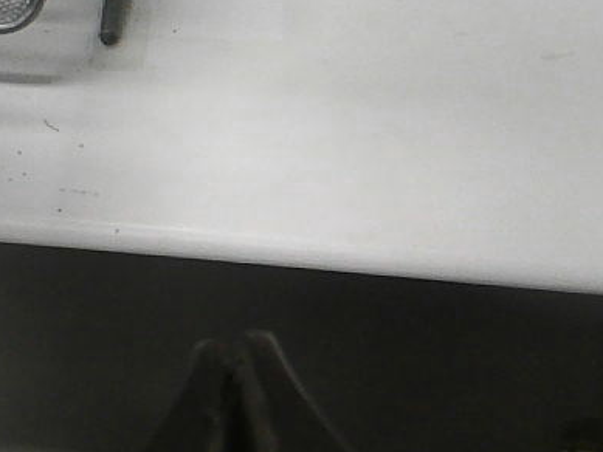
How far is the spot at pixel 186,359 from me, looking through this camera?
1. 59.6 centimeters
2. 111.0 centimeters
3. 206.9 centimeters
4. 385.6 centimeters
2.
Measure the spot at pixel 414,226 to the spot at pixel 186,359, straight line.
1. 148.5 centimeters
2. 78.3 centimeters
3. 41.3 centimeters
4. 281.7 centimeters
2.
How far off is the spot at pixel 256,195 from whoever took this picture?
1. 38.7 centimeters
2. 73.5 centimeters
1.
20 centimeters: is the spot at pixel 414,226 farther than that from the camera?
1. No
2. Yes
2.
